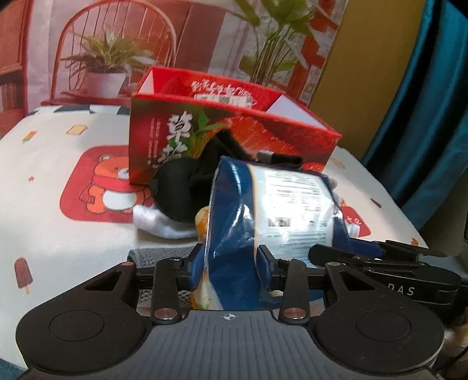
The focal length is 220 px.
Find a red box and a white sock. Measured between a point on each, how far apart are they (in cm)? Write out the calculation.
Red box: at (175, 125), depth: about 24.6 cm
White sock: at (158, 224), depth: about 22.1 cm
Offset across the image: about 11.4 cm
Depth offset = 24.6 - 22.1 = 2.5 cm
Straight-line distance = sqrt(offset across the image^2 + depth offset^2) = sqrt(11.4^2 + 2.5^2) = 11.7 cm
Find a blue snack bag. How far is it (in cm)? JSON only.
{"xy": [286, 204], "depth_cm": 18.0}
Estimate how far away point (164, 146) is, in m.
0.26
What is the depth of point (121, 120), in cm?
43.6
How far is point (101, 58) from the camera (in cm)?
49.7
